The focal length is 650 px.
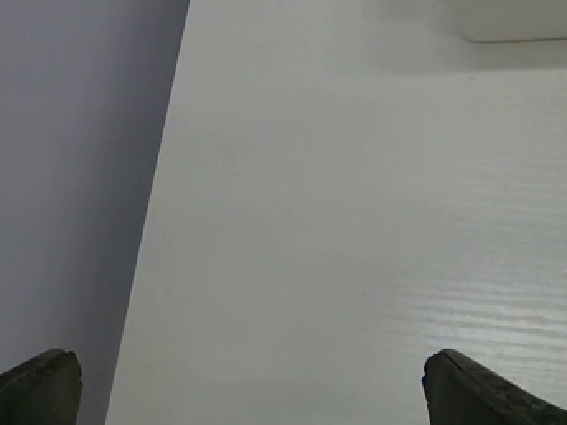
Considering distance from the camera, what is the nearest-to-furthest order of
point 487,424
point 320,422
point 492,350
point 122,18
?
point 487,424 → point 492,350 → point 320,422 → point 122,18

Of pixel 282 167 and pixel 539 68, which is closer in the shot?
pixel 539 68

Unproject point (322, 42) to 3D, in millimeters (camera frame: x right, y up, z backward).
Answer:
(19, 81, -323)

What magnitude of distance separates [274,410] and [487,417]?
0.184 m

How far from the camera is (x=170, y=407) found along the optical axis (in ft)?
0.988

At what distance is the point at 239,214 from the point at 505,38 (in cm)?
14.0

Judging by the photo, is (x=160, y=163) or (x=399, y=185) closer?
(x=399, y=185)

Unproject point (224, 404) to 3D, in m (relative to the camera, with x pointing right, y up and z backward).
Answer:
(-0.027, -0.089, -0.290)

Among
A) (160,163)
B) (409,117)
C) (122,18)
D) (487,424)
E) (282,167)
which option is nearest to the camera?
(487,424)

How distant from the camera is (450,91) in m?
0.287

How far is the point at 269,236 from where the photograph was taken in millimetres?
305

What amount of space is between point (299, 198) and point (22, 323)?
0.486 feet

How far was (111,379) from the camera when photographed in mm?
330

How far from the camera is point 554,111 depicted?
265mm

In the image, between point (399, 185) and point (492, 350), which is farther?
point (399, 185)

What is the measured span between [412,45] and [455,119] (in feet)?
0.142

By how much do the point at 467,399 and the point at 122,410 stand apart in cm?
23.5

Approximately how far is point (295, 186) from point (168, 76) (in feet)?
0.400

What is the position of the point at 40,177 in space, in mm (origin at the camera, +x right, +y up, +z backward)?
(-120, 17, -319)

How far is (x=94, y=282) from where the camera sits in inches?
13.52

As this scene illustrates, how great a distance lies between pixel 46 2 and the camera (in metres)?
0.322

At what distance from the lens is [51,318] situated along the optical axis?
0.324 m

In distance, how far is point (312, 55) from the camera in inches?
12.72
